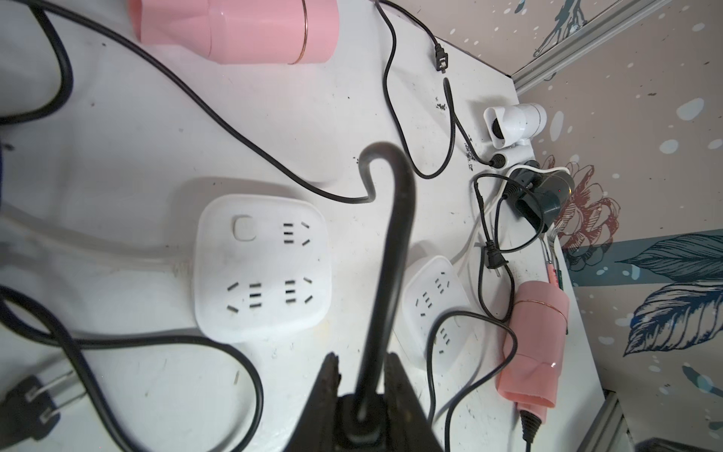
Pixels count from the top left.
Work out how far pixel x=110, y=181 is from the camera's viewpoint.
170 mm
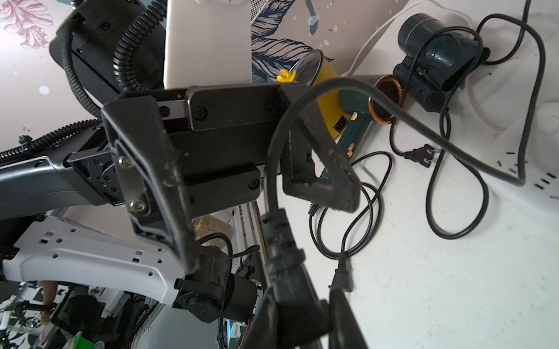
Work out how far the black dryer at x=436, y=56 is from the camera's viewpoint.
345 mm
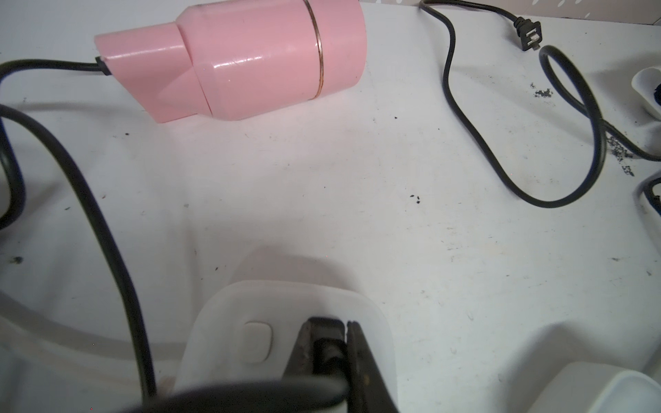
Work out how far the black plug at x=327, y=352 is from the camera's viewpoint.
78 mm
